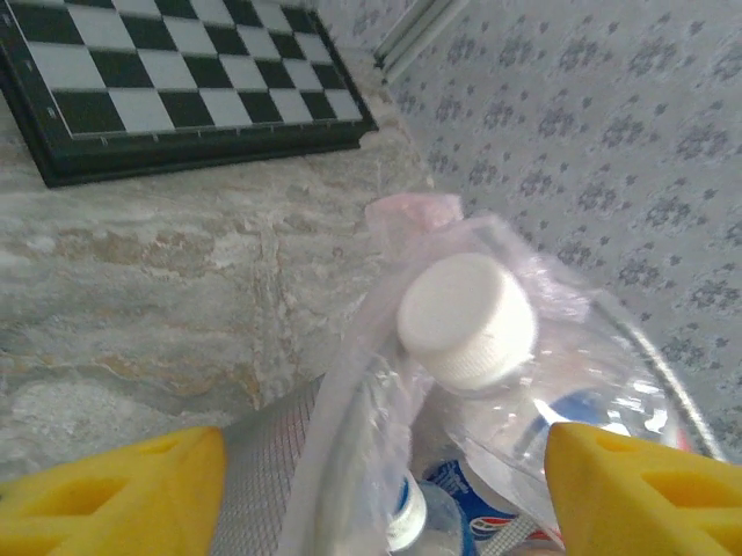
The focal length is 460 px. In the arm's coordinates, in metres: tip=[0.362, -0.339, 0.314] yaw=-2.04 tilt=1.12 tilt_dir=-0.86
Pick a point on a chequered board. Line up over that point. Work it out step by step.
Chequered board: pixel (124, 75)
Going straight down, the gripper lands at: (350, 457)
Offset right in the picture ≈ -0.087 m
Offset up in the picture ≈ 0.317 m
Picture right, in the arm's axes = (cos(yaw), sin(yaw)) = (cos(-2.04), sin(-2.04)) = (-0.452, -0.892)
Picture up, in the arm's axes = (-sin(yaw), cos(yaw)) = (0.892, -0.452)
Move = offset right * picture right + offset up * picture up = -0.087 * (-0.452, -0.892) + 0.317 * (0.892, -0.452) = (0.322, -0.066) m
New position = tip + move = (0.362, -0.339) + (0.322, -0.066) = (0.684, -0.405) m
Distance to move = sqrt(0.322^2 + (-0.066)^2) = 0.329 m
Lined up already (within 0.02 m)? 0.329 >= 0.02, so no
